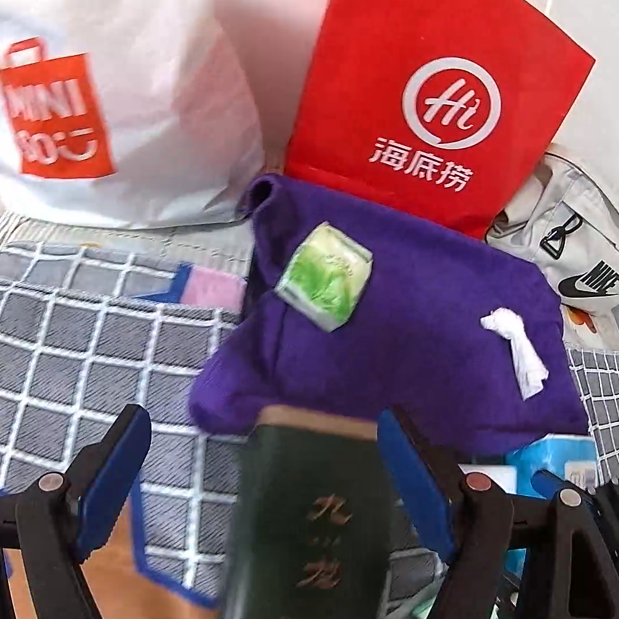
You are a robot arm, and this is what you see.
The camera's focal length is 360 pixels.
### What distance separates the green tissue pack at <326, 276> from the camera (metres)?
Around 0.252 m.

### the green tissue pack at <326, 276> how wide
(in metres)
Looks like 0.059 m.

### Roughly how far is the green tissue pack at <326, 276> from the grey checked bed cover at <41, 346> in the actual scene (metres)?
Just about 0.213 m.

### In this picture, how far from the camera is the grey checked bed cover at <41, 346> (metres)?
0.217 m or so.

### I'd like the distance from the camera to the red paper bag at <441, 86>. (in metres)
Roughly 0.201 m from the viewpoint.

